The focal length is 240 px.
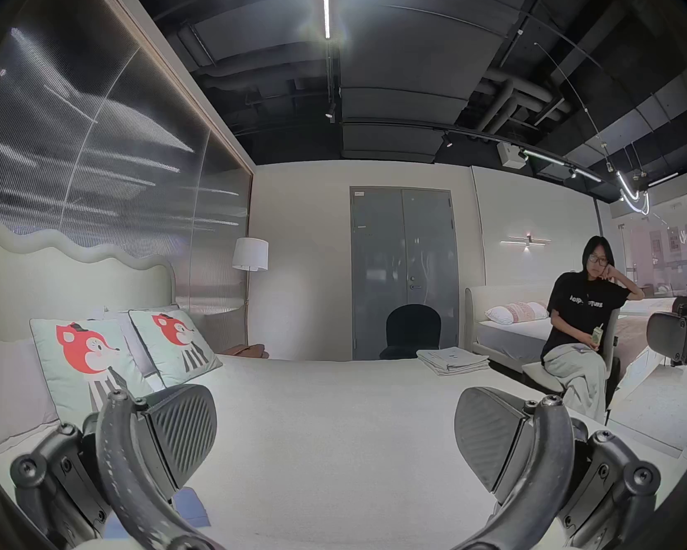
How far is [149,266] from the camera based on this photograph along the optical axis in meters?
1.178

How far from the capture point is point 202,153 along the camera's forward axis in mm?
1811

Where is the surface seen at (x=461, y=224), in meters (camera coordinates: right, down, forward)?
(1.667, -0.714, 3.030)

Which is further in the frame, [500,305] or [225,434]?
[500,305]

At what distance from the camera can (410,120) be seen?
7.387ft

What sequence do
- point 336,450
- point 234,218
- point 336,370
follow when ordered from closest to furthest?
point 336,450 → point 336,370 → point 234,218

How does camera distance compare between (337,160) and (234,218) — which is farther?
(337,160)

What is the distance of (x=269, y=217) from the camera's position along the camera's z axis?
3049mm

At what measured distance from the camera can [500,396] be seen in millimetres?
70

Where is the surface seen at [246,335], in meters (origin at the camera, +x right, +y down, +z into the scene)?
(-1.245, 0.768, 2.783)

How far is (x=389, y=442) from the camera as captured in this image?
51.9cm

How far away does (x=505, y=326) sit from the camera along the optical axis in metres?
2.164

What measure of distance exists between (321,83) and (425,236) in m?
2.599

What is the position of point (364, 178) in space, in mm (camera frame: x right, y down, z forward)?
(296, -1348, 3091)

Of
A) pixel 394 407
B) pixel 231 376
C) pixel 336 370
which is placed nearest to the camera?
pixel 394 407

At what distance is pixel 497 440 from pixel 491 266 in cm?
358.1

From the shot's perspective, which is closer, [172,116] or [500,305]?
[172,116]

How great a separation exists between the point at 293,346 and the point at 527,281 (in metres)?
3.580

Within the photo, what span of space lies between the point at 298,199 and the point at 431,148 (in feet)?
6.409

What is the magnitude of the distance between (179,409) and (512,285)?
12.066ft

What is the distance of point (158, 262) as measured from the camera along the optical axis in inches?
50.01

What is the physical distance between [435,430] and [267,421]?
1.676ft

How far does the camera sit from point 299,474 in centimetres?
39.1
